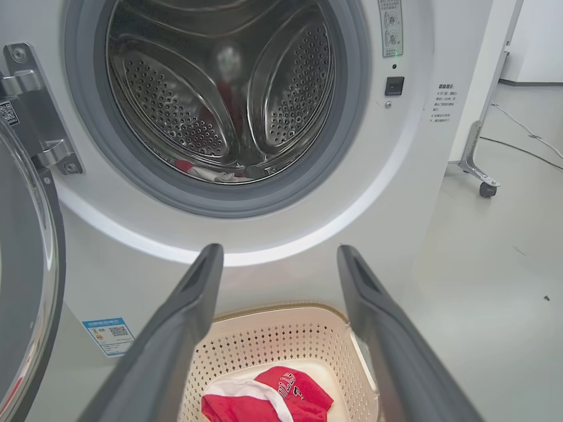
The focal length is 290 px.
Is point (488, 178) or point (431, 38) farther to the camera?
point (488, 178)

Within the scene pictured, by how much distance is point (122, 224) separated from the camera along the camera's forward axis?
361mm

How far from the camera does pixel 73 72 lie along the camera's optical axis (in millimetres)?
261

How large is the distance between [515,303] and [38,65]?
2.868 ft

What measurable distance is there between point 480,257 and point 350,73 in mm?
664

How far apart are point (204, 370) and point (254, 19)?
1.619ft

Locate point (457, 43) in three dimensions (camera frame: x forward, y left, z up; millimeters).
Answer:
(279, -181, 173)

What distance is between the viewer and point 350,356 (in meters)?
0.41

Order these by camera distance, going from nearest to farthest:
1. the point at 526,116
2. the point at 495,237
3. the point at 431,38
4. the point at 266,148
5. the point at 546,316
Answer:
the point at 431,38 < the point at 266,148 < the point at 546,316 < the point at 495,237 < the point at 526,116

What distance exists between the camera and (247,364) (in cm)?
47.9

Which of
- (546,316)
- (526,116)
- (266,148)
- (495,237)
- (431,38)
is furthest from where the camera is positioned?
(526,116)

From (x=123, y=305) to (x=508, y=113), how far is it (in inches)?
87.62

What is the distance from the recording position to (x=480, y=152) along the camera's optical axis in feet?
4.06

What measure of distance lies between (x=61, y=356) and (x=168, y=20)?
2.006 ft

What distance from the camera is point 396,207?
391 millimetres

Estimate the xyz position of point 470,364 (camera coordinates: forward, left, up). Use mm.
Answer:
(486, -333, -272)

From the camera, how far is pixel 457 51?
0.930 ft

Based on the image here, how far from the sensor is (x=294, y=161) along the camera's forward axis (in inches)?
14.95

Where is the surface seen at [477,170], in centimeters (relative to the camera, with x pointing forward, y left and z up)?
(99.6, -70.7, 14.3)

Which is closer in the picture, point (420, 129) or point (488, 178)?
point (420, 129)

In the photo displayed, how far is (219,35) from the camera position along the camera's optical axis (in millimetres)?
305

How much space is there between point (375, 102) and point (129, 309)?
450 mm

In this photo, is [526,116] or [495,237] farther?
[526,116]
